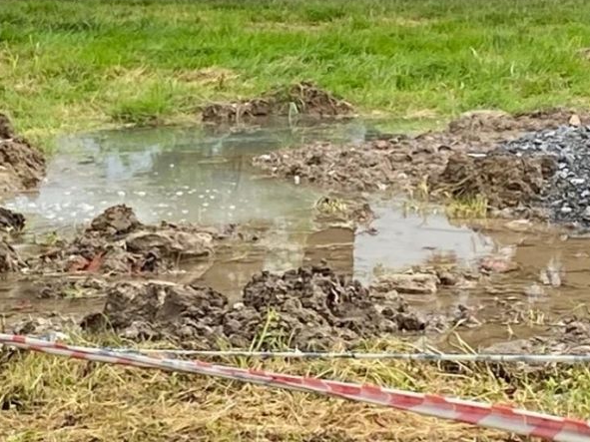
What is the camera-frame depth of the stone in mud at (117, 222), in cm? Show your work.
Edges: (86, 232), (135, 213)
True span across the line of sight ≈ 22.0 cm
Span in pixels = √((135 − 86)² + (232 − 213)²) = 53 px
Focal length ≈ 1740 px
Distance = focal length × true span / span in pixels = 1740 × 22.0 / 53 = 722.3 cm
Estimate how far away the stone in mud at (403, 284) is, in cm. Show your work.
Edges: (376, 280), (438, 285)
True span across the line of sight ≈ 23.3 cm
Span in pixels = √((438 − 376)² + (285 − 280)²) = 62 px
Distance = focal length × true span / span in pixels = 1740 × 23.3 / 62 = 653.9 cm
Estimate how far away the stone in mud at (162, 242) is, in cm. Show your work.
Edges: (124, 244), (212, 244)
True span across the line of sight ≈ 35.9 cm
Span in pixels = 212 − 124 = 88 px
Distance = focal length × true span / span in pixels = 1740 × 35.9 / 88 = 709.8 cm
